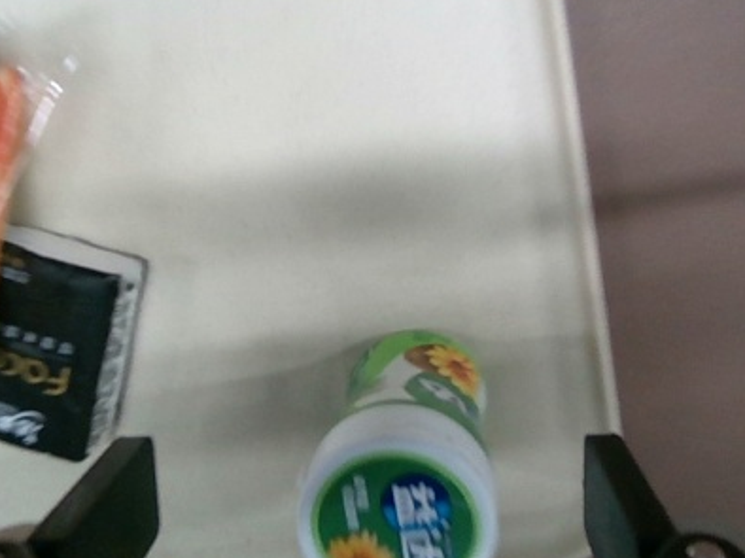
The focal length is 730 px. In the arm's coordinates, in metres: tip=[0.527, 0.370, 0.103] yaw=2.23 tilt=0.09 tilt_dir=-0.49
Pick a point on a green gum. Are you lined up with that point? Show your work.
Green gum: pixel (399, 500)
Spot straight below the gripper: (424, 284)
Error right in the image ~ 0.001 m
Error up in the image ~ -0.031 m
Image right, in the arm's axes = (cos(yaw), sin(yaw)) = (cos(2.23), sin(2.23)) = (-0.612, 0.790)
Image up, in the arm's axes = (-sin(yaw), cos(yaw)) = (-0.790, -0.612)
Move = error right * image right + error up * image up = 0.001 * (-0.612, 0.790) + (-0.031) * (-0.790, -0.612) = (0.024, 0.020) m
Goal = tip + move = (0.527, 0.370) + (0.024, 0.020) = (0.551, 0.390) m
Length of the move = sqrt(0.024**2 + 0.020**2) = 0.031 m
Lined up (within 0.02 m)? 0.031 >= 0.02, so no
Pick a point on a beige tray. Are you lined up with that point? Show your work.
Beige tray: pixel (299, 76)
Spot straight below the gripper: (424, 284)
Error right in the image ~ -0.042 m
Error up in the image ~ 0.077 m
Image right, in the arm's axes = (cos(yaw), sin(yaw)) = (cos(2.23), sin(2.23)) = (-0.612, 0.790)
Image up, in the arm's axes = (-sin(yaw), cos(yaw)) = (-0.790, -0.612)
Move = error right * image right + error up * image up = -0.042 * (-0.612, 0.790) + 0.077 * (-0.790, -0.612) = (-0.035, -0.080) m
Goal = tip + move = (0.527, 0.370) + (-0.035, -0.080) = (0.492, 0.290) m
Length of the move = sqrt((-0.035)**2 + (-0.080)**2) = 0.087 m
Lined up (within 0.02 m)? 0.087 >= 0.02, so no
